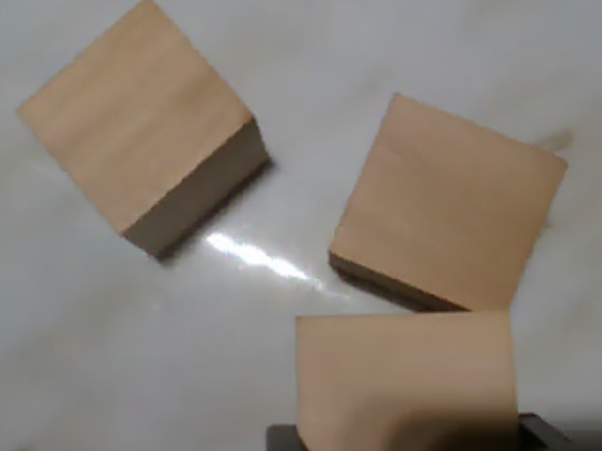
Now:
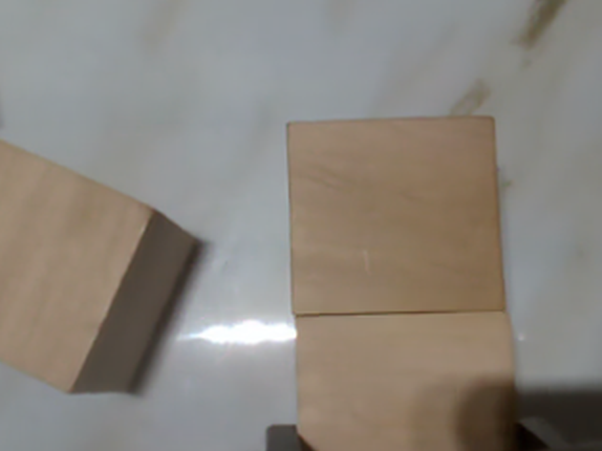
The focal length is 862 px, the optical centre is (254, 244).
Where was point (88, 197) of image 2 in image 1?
[204, 82]
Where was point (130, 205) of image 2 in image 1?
[235, 104]
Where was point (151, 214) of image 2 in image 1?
[249, 120]
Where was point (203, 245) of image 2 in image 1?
[272, 165]
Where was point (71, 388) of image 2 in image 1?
[122, 232]
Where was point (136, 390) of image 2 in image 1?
[166, 260]
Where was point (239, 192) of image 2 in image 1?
[323, 133]
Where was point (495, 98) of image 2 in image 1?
[576, 149]
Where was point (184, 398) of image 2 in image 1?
[202, 283]
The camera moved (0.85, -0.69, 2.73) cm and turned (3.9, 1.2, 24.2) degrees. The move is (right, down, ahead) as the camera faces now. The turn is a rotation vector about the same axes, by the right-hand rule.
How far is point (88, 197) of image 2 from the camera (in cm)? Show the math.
Same point in image 1: (204, 82)
Lens distortion: small
Corrected for the turn = (204, 82) rotated by (-3.9, -1.2, -24.2) degrees = (137, 178)
Disparity in x = 137 − 88 = 49 px
Pixels from centre = 137 − 254 = -117 px
Depth = (focal length × move right − pixels from centre × move ahead) ÷ disparity = (862 × 0.85 − (-117) × 2.73) ÷ 49 = (732.7 − (-319.41)) ÷ 49 = 1052.11 ÷ 49 = 21.5 cm
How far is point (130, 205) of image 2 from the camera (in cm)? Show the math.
Same point in image 1: (235, 104)
Lens distortion: small
Corrected for the turn = (235, 104) rotated by (-3.9, -1.2, -24.2) degrees = (174, 185)
Disparity in x = 174 − 130 = 44 px
Pixels from centre = 174 − 254 = -80 px
Depth = (focal length × move right − pixels from centre × move ahead) ÷ disparity = (862 × 0.85 − (-80) × 2.73) ÷ 44 = (732.7 − (-218.4)) ÷ 44 = 951.1 ÷ 44 = 21.6 cm
